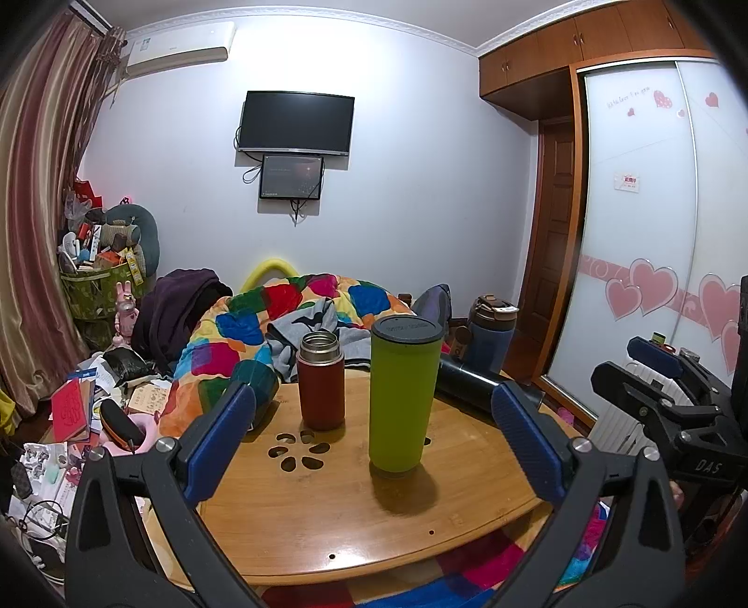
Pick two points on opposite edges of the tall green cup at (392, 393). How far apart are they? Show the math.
Actual size ≈ 6.0 cm
Edges: (370, 393), (433, 395)
Size in the image = sqrt((433 - 370)^2 + (395 - 393)^2) = 63 px
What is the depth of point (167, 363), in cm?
72.1
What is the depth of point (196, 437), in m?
0.07
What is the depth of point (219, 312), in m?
0.87
